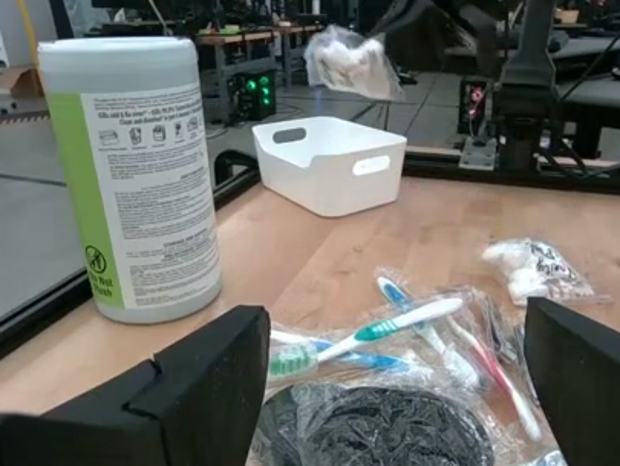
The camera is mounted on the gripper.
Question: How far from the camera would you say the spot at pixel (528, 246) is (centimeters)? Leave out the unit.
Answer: 44.5

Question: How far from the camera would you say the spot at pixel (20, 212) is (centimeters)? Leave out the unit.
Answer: 299.6

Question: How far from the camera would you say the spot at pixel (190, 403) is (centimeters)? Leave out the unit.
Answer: 6.8

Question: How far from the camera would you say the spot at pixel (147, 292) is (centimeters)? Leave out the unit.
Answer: 39.9

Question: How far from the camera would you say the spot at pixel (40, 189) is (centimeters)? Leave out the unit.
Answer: 335.4

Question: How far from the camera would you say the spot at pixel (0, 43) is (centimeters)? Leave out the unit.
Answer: 513.7

